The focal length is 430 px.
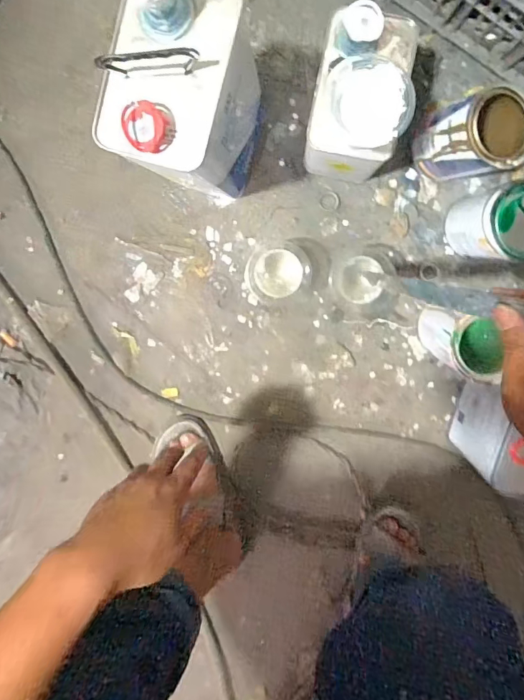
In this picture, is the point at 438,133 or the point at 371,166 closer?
the point at 438,133

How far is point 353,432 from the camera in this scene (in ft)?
2.475

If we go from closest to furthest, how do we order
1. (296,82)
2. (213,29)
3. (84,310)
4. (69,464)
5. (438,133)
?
1. (213,29)
2. (438,133)
3. (296,82)
4. (84,310)
5. (69,464)

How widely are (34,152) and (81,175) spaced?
0.091 m

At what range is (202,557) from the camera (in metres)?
0.675

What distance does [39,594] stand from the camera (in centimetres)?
32.7

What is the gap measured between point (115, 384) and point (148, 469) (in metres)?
0.346

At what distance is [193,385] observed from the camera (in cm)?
74.4

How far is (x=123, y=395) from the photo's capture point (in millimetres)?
757

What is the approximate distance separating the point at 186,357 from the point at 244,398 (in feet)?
0.387

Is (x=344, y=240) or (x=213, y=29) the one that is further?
(x=344, y=240)

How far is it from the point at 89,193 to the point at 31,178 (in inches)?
3.97

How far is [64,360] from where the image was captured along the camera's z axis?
754mm

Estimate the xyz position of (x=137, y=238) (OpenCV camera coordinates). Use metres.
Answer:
(-0.206, -0.192, 0.693)

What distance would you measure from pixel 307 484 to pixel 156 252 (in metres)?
0.465

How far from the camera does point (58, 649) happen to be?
1.065 ft

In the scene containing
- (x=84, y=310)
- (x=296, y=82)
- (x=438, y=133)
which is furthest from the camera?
(x=84, y=310)

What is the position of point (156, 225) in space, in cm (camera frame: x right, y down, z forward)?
(-17.5, -21.3, 68.6)

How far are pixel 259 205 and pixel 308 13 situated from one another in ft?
1.022

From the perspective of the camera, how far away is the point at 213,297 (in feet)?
2.324

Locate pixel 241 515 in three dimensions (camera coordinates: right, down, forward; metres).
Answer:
(-0.032, 0.258, 0.773)

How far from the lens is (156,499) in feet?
1.286

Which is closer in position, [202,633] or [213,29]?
[213,29]
